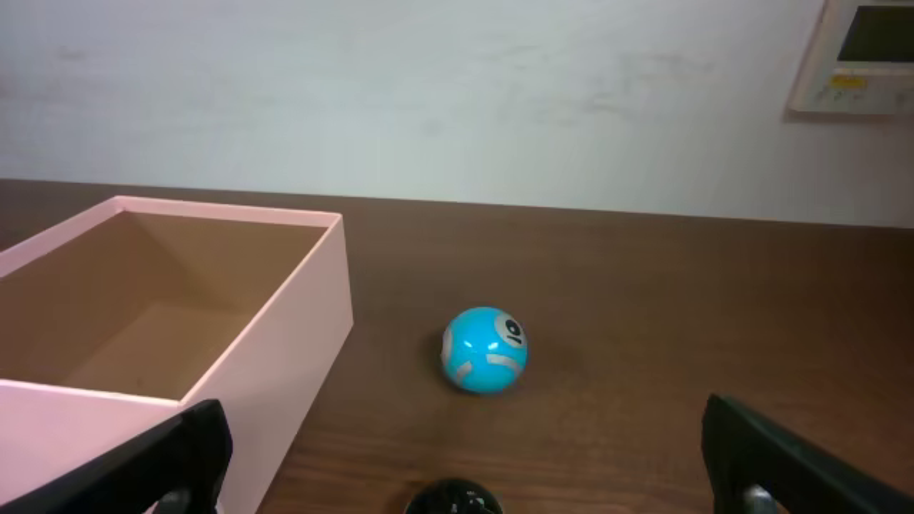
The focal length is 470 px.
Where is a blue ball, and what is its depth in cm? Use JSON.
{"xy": [483, 350], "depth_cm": 29.7}
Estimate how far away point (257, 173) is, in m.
0.64
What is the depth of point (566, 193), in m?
0.62
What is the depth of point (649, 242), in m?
0.55
